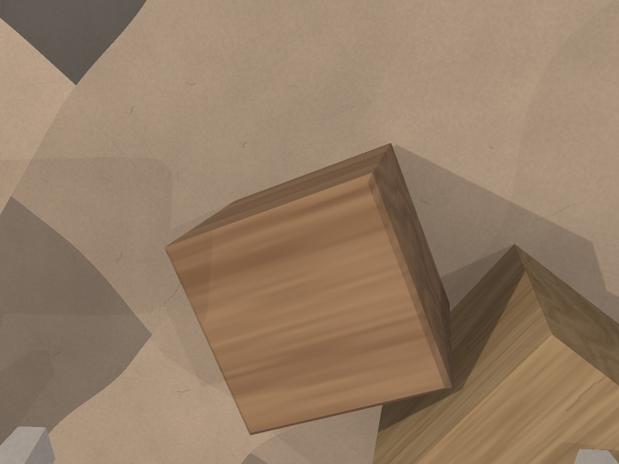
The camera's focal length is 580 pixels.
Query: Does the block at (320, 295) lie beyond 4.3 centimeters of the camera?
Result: yes
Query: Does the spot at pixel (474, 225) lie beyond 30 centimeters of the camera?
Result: no
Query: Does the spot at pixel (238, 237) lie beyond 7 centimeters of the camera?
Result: yes
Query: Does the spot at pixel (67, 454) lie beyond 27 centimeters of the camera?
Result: no
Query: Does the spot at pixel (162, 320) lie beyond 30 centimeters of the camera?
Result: no
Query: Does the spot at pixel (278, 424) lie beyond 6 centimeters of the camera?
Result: yes
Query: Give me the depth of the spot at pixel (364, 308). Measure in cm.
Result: about 10.4 centimeters
